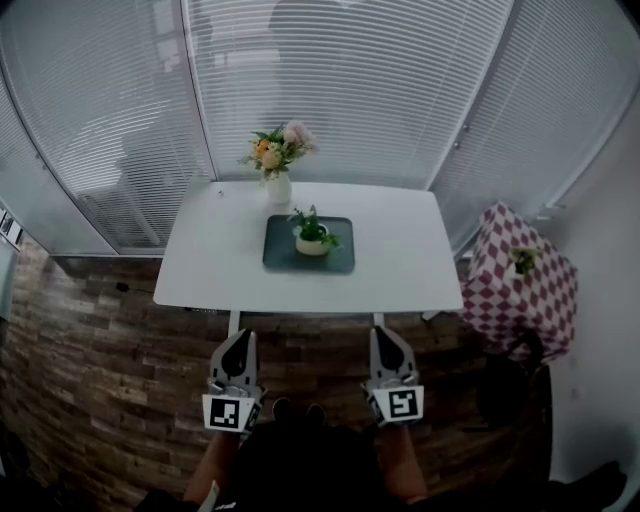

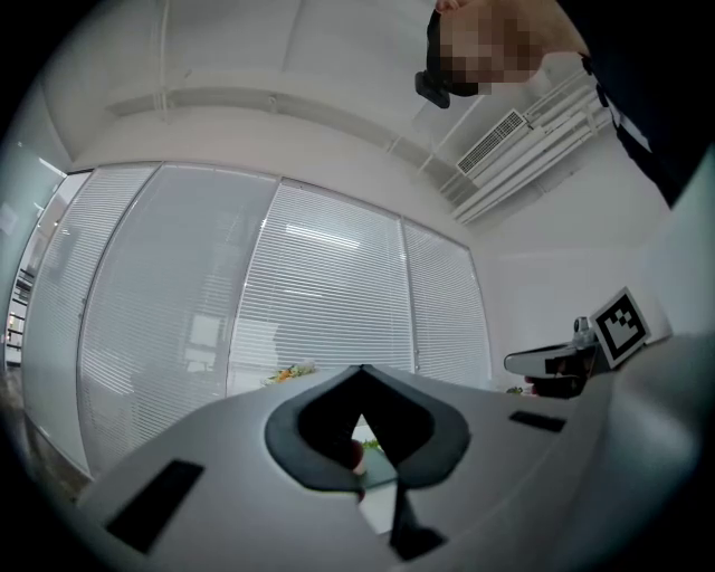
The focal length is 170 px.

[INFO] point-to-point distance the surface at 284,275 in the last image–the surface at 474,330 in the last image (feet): 5.3
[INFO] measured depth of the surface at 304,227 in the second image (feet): 3.4
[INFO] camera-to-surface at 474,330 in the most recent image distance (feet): 4.4
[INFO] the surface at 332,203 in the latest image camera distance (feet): 3.9
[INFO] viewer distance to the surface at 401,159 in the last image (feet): 6.2
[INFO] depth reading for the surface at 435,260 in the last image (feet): 4.7
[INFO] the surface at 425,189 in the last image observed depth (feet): 5.9
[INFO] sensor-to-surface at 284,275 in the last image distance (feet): 2.9
